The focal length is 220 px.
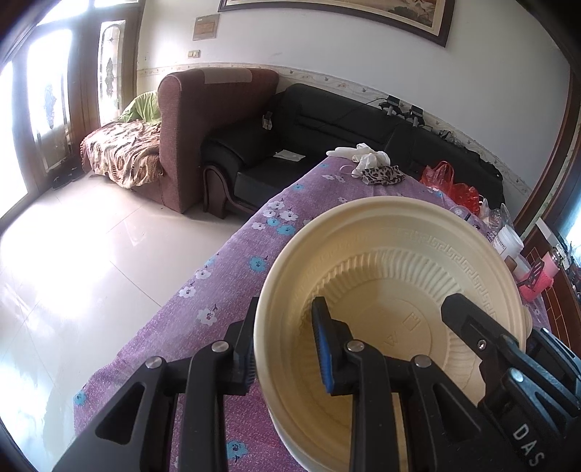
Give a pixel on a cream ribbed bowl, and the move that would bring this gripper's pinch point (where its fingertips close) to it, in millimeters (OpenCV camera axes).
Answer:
(392, 275), offset (70, -14, 7)

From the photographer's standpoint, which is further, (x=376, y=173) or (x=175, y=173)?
(x=175, y=173)

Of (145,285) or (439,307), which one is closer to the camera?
(439,307)

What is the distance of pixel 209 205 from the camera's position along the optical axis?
141.9cm

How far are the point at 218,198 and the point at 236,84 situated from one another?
741mm

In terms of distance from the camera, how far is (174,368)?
0.218 feet

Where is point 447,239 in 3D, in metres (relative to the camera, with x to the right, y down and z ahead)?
(0.101, -0.004, 0.117)

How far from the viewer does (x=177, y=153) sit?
1042 mm

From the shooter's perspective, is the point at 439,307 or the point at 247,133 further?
the point at 247,133

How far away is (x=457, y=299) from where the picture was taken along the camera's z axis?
0.309 feet

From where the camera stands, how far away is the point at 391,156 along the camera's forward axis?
124.0cm

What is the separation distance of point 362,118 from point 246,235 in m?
1.359

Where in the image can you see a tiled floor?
(90,254)

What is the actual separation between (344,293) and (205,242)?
127.5cm

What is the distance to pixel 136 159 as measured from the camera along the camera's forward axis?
1148mm

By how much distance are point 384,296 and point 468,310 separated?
2.34 inches

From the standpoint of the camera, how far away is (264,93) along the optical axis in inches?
53.61

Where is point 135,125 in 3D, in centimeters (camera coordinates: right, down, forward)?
(-146.5, -113.6, 152.3)

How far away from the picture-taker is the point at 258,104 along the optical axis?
4.481 feet
